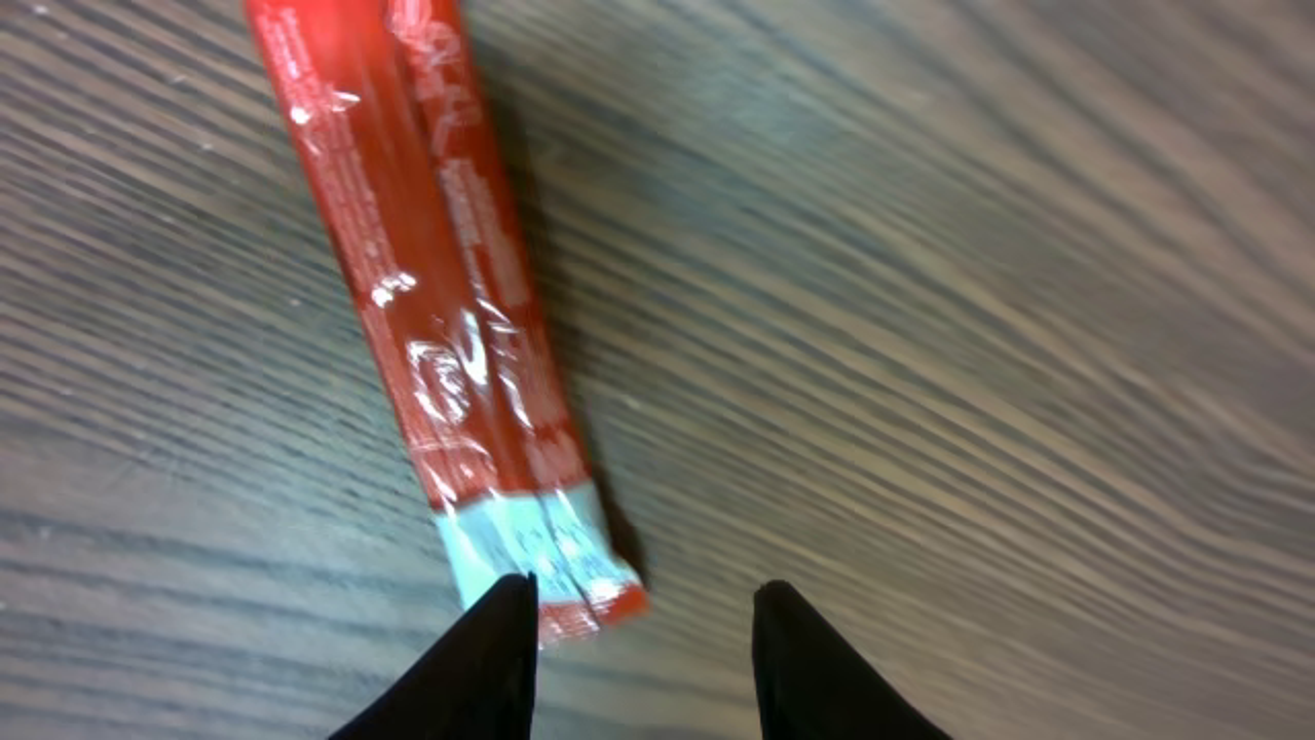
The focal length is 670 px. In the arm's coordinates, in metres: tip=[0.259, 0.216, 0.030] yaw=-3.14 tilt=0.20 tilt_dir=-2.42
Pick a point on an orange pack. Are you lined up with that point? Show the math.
Orange pack: at (366, 58)
Going straight down, the gripper lands at: (625, 500)
Offset right in the image ~ -0.038 m
Offset up in the image ~ 0.075 m
Image right, in the arm's axes = (cos(yaw), sin(yaw)) = (cos(-3.14), sin(-3.14)) = (-1.000, -0.002)
Image up, in the arm's axes = (-sin(yaw), cos(yaw)) = (0.002, -1.000)
Move = offset right * image right + offset up * image up = -0.038 * (-1.000, -0.002) + 0.075 * (0.002, -1.000) = (0.038, -0.075) m
Goal = tip + move = (0.259, 0.216) + (0.038, -0.075) = (0.297, 0.141) m
Length of the move = sqrt(0.038**2 + (-0.075)**2) = 0.084 m
Lined up (within 0.02 m)? 0.084 >= 0.02, so no
